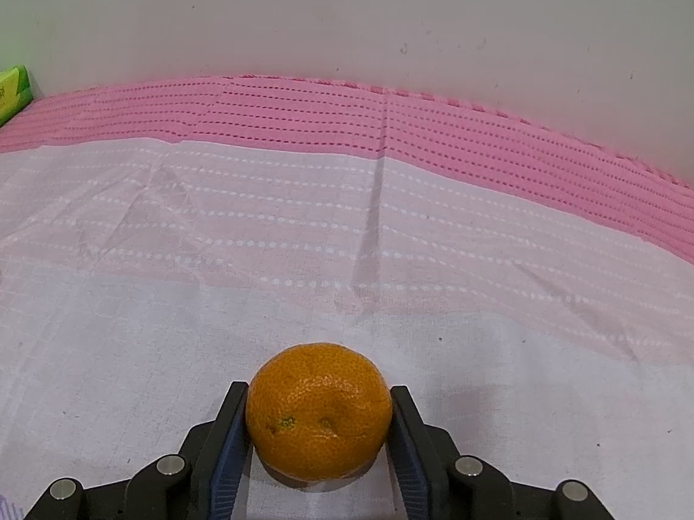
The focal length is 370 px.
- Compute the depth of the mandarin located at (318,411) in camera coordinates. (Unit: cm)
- Around 9.4 cm.
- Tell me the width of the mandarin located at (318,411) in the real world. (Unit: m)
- About 0.041 m across.
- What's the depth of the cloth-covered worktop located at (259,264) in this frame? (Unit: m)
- It's roughly 0.166 m from the lens.
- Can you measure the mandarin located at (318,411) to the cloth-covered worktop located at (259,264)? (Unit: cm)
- Roughly 8.9 cm in a straight line.
